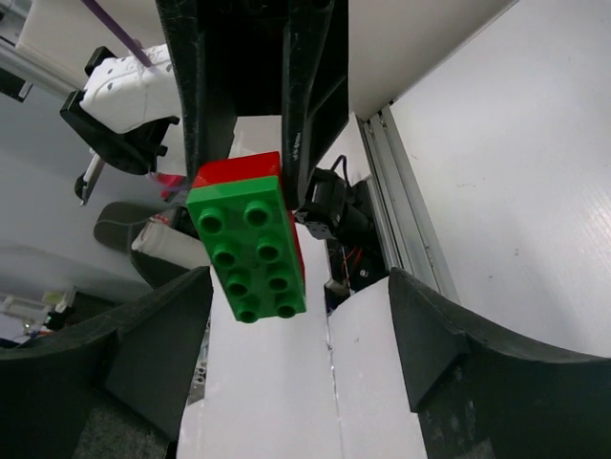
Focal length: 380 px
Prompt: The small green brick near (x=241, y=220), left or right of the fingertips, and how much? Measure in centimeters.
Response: 1.8 centimeters left

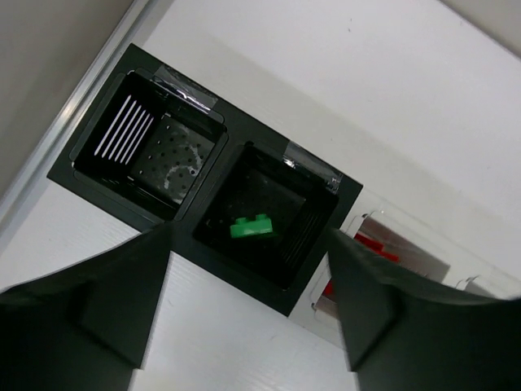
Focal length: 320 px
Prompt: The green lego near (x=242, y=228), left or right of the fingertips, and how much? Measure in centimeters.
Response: 1.1 centimeters left

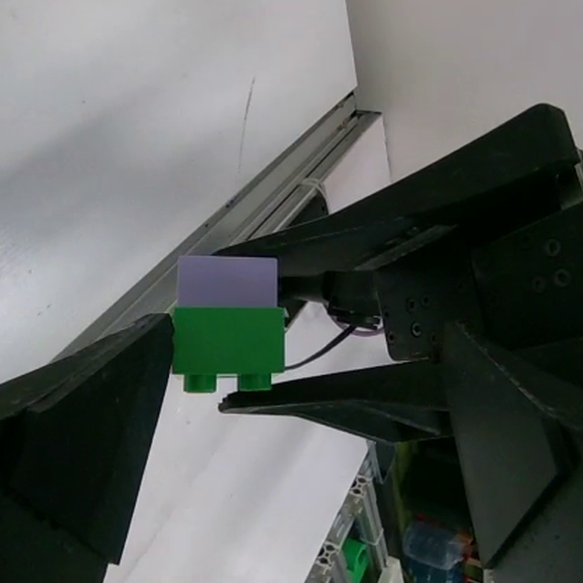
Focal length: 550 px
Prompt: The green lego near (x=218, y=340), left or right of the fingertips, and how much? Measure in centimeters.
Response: 2.5 centimeters left

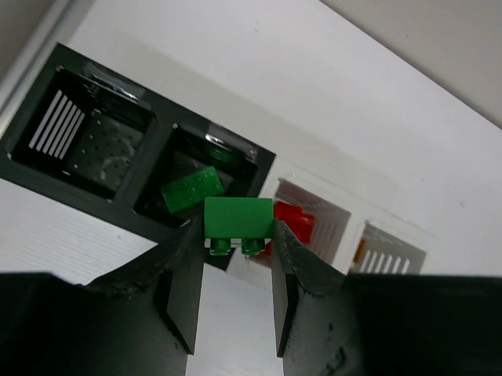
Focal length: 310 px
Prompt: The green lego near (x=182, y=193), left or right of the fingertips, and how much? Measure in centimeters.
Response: 7.0 centimeters left

